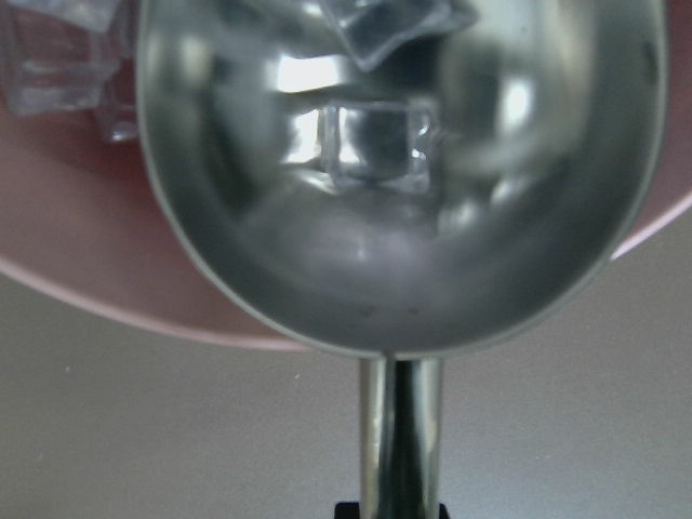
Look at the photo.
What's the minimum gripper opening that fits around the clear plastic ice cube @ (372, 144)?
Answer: About 2 centimeters.
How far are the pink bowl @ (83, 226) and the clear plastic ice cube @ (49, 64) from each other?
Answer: About 4 centimeters.
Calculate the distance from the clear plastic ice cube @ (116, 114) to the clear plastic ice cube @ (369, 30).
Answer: About 7 centimeters.
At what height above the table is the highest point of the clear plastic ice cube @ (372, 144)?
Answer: About 8 centimeters.
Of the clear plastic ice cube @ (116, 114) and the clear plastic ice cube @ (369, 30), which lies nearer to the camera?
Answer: The clear plastic ice cube @ (369, 30).
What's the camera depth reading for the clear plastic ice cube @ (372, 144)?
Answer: About 10 centimeters.
